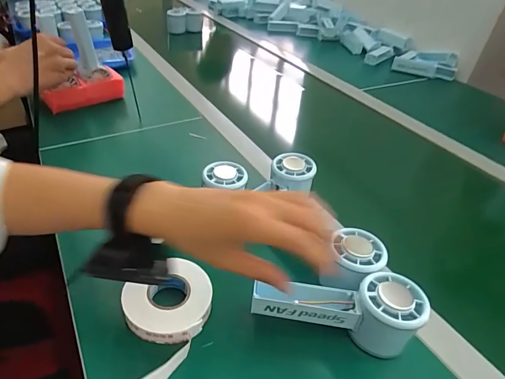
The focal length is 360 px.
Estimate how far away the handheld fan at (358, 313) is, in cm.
33.5
